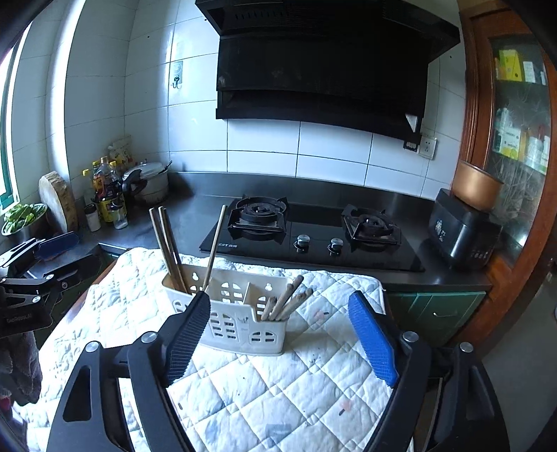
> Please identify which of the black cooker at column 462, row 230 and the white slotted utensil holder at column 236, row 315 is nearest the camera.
the white slotted utensil holder
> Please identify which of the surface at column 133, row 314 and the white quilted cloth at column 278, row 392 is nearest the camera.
the white quilted cloth at column 278, row 392
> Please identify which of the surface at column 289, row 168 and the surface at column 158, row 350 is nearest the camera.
the surface at column 158, row 350
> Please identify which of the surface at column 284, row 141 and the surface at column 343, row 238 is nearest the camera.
the surface at column 343, row 238
